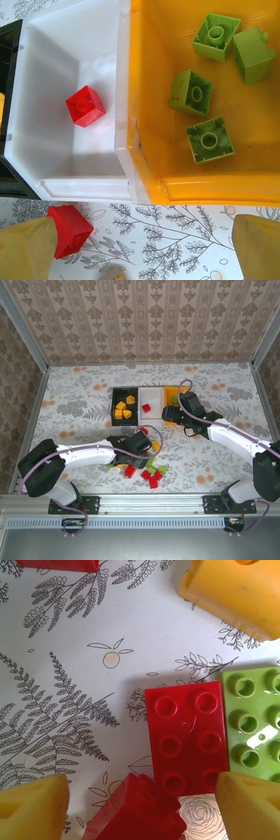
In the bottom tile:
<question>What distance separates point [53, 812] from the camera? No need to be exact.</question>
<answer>8cm.</answer>
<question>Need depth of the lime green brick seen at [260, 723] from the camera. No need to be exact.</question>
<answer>10cm.</answer>
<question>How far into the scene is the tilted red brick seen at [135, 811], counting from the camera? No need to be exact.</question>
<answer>9cm.</answer>
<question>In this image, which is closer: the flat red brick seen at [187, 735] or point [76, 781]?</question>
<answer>The flat red brick seen at [187, 735].</answer>
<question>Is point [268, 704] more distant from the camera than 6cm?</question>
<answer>Yes.</answer>
